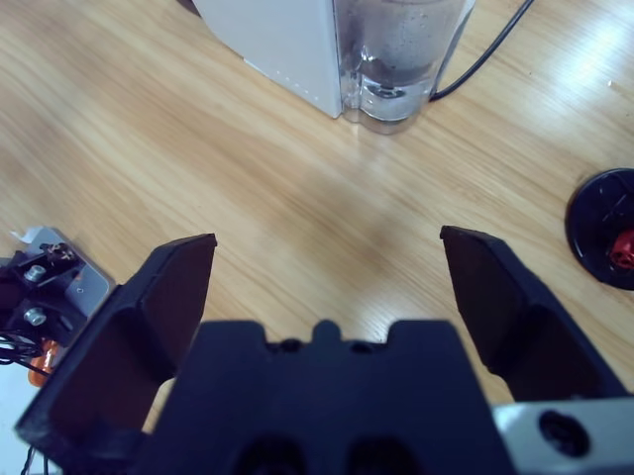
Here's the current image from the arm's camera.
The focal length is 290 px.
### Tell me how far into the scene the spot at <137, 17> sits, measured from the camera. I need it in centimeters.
The range from the camera to the spot at <137, 17> is 34.0 cm.

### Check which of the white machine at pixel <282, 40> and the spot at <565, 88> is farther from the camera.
Out of the white machine at pixel <282, 40> and the spot at <565, 88>, the one further from the camera is the spot at <565, 88>.

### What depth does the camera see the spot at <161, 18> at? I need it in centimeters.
From where the picture was taken, the spot at <161, 18> is about 33.6 cm away.

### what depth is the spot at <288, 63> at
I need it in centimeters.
The spot at <288, 63> is at a depth of 26.1 cm.

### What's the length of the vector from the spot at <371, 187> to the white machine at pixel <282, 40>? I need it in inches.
The direct distance between the spot at <371, 187> and the white machine at pixel <282, 40> works out to 5.7 in.

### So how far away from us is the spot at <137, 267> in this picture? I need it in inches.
The spot at <137, 267> appears at a camera distance of 11.9 in.

